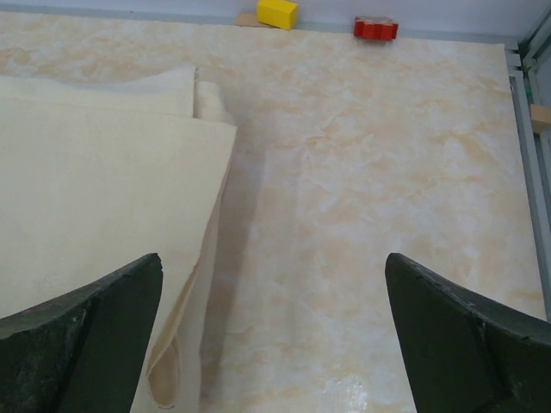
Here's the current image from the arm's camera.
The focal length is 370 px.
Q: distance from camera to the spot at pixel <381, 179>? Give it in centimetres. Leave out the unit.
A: 41.2
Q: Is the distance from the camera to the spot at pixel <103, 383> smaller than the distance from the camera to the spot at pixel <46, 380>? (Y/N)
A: N.
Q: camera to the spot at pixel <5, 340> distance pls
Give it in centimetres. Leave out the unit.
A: 6.6
